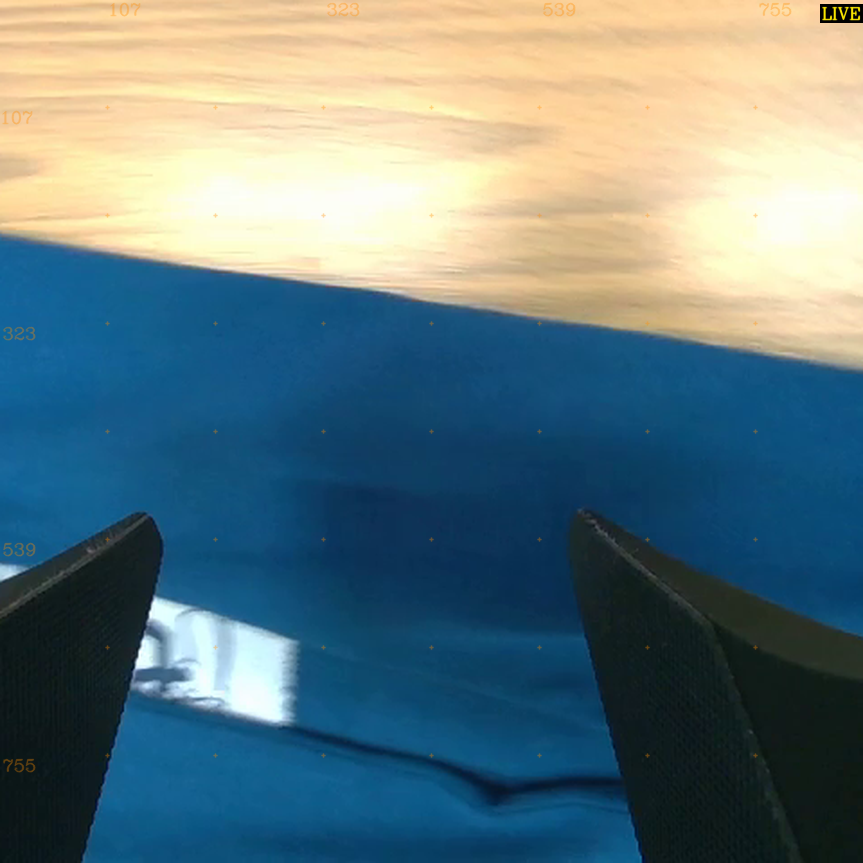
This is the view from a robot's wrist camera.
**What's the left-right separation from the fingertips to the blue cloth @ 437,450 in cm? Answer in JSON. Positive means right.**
{"right_cm": 1.9}

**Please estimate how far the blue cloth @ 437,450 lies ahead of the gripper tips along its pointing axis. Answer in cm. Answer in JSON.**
{"result_cm": 3.1}

